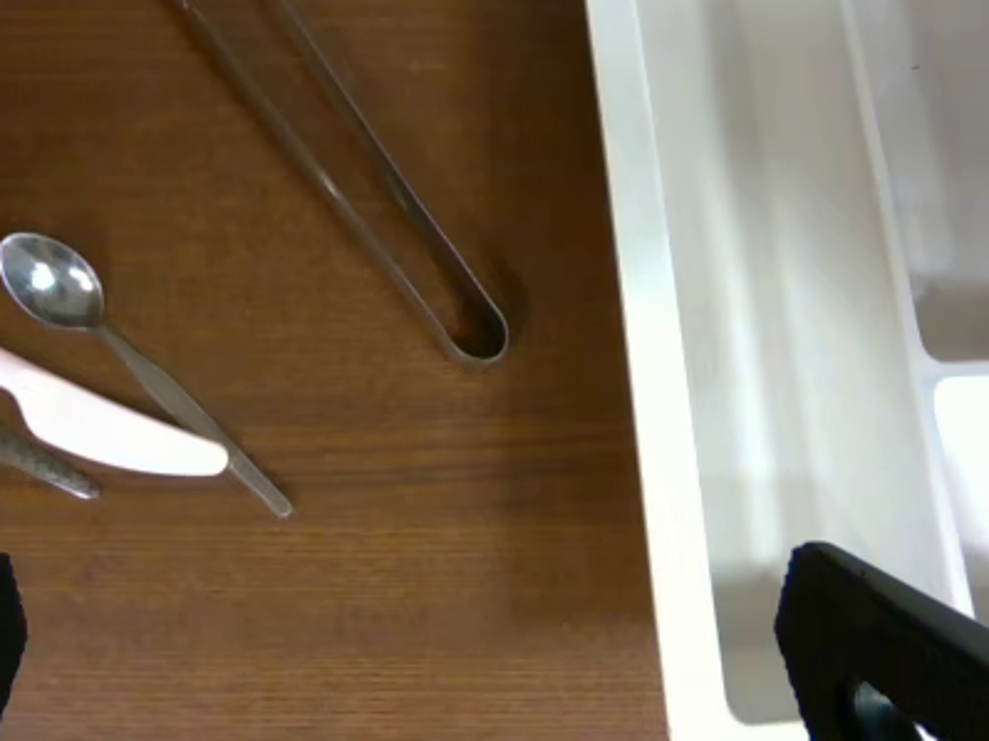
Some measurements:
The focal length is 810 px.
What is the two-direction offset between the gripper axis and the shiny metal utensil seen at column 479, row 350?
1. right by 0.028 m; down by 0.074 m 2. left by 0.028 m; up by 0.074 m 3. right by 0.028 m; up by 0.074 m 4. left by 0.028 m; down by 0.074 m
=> 1.
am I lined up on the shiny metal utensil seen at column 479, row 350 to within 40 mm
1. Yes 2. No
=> 2.
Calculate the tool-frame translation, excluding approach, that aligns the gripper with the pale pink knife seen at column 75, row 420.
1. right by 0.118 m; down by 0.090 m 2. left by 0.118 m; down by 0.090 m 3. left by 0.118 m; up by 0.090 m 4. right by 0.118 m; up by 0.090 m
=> 2.
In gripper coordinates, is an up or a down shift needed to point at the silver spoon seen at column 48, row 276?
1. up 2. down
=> 2.
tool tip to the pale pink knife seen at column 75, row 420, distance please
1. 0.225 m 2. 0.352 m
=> 1.
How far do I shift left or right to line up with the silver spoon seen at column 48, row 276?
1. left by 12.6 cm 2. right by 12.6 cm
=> 1.
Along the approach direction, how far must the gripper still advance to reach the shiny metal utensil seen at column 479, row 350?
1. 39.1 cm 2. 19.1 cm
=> 2.
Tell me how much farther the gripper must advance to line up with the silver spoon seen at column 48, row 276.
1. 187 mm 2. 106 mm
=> 1.
